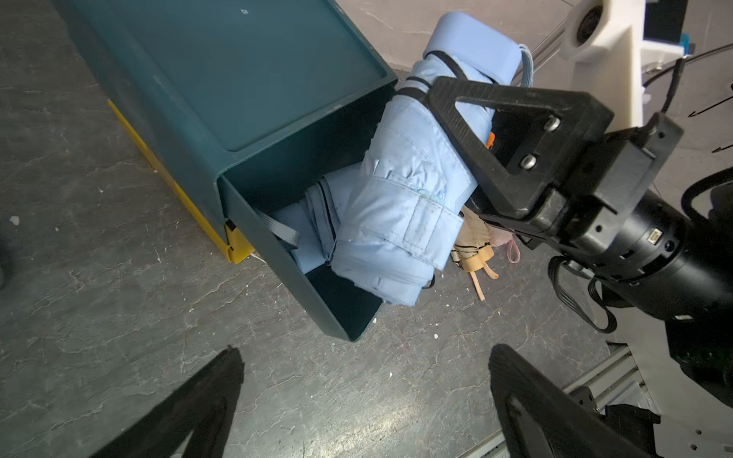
Prompt: Align with the light blue umbrella at (396,207): left or right?
Response: Right

Prompt: How far in the gripper's pointing direction does the light blue umbrella at (396,207) lie beyond the fingertips? No need to be exact.
Response: 57mm

